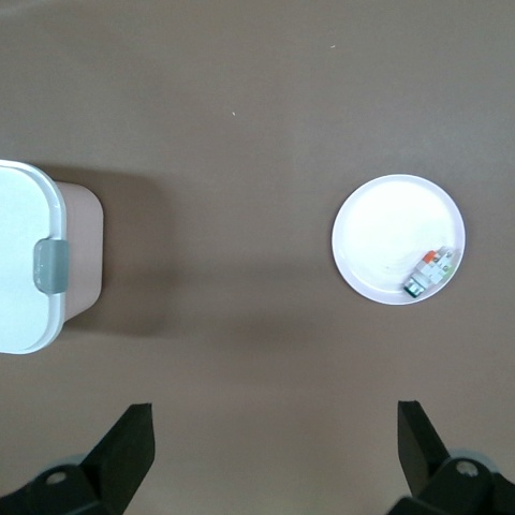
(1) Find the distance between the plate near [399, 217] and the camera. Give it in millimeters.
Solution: That's 596 millimeters.
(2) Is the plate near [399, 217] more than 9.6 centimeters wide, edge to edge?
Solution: Yes.
